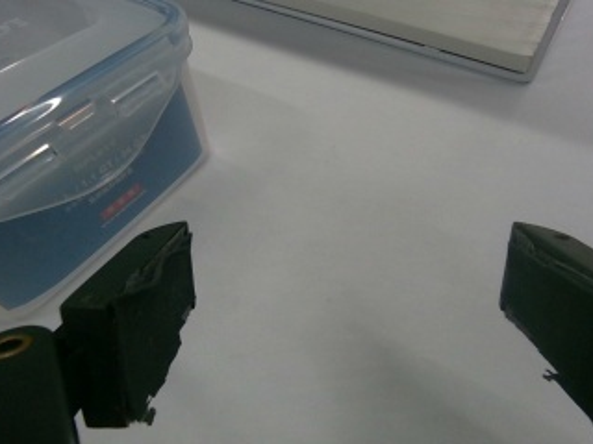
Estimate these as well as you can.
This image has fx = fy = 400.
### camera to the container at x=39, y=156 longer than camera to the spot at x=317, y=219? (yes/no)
no

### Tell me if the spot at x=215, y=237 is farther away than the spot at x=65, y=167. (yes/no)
yes

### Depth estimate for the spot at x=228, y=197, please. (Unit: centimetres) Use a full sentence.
Relative to the camera, the spot at x=228, y=197 sits at a depth of 18.9 cm.

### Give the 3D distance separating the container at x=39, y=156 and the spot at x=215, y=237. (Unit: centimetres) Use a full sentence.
Measured in 3D, the distance from the container at x=39, y=156 to the spot at x=215, y=237 is 7.1 cm.

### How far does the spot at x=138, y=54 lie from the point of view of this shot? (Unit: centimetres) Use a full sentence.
In camera coordinates, the spot at x=138, y=54 has a depth of 14.1 cm.

